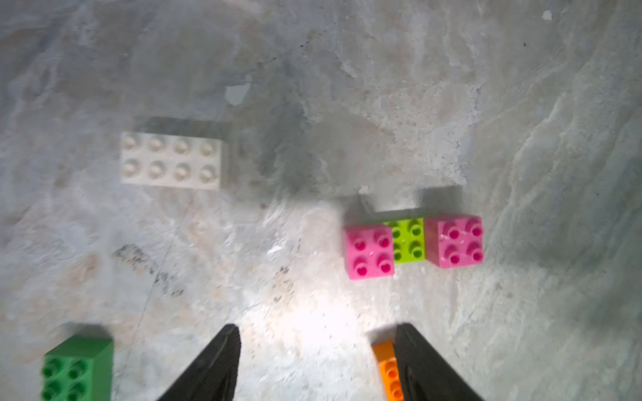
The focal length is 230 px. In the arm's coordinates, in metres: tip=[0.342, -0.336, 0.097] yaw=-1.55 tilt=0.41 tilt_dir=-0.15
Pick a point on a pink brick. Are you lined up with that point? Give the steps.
Pink brick: pixel (369, 251)
Where the gripper would land: (308, 262)
Gap right in the image ≈ 0.041 m
Gap up in the image ≈ 0.016 m
Image right, in the arm's axes = (cos(yaw), sin(yaw)) = (cos(-1.55), sin(-1.55)) = (0.021, -1.000)
Image up, in the arm's axes = (-sin(yaw), cos(yaw)) = (1.000, 0.021)
Move = gap right × image right + gap up × image up = 0.041 × (0.021, -1.000) + 0.016 × (1.000, 0.021) = (0.017, -0.041) m
Target = tip + move = (0.342, -0.336) + (0.017, -0.041) = (0.359, -0.377) m
Length of the move = √(0.017² + (-0.041)²) = 0.044 m
Lined up (within 0.02 m)? 0.044 ≥ 0.02, so no
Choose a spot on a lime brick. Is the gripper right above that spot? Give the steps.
Lime brick: pixel (409, 240)
Where the gripper would land: (308, 262)
Gap right in the image ≈ 0.079 m
Gap up in the image ≈ 0.018 m
Image right, in the arm's axes = (cos(yaw), sin(yaw)) = (cos(-1.55), sin(-1.55)) = (0.021, -1.000)
Image up, in the arm's axes = (-sin(yaw), cos(yaw)) = (1.000, 0.021)
Move = gap right × image right + gap up × image up = 0.079 × (0.021, -1.000) + 0.018 × (1.000, 0.021) = (0.020, -0.079) m
Target = tip + move = (0.342, -0.336) + (0.020, -0.079) = (0.362, -0.415) m
Length of the move = √(0.020² + (-0.079)²) = 0.081 m
Lined up (within 0.02 m)? 0.081 ≥ 0.02, so no
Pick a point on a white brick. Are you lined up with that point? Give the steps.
White brick: pixel (172, 161)
Where the gripper would land: (308, 262)
Gap right in the image ≈ -0.094 m
Gap up in the image ≈ 0.075 m
Image right, in the arm's axes = (cos(yaw), sin(yaw)) = (cos(-1.55), sin(-1.55)) = (0.021, -1.000)
Image up, in the arm's axes = (-sin(yaw), cos(yaw)) = (1.000, 0.021)
Move = gap right × image right + gap up × image up = -0.094 × (0.021, -1.000) + 0.075 × (1.000, 0.021) = (0.073, 0.096) m
Target = tip + move = (0.342, -0.336) + (0.073, 0.096) = (0.415, -0.240) m
Length of the move = √(0.073² + 0.096²) = 0.121 m
Lined up (within 0.02 m)? 0.121 ≥ 0.02, so no
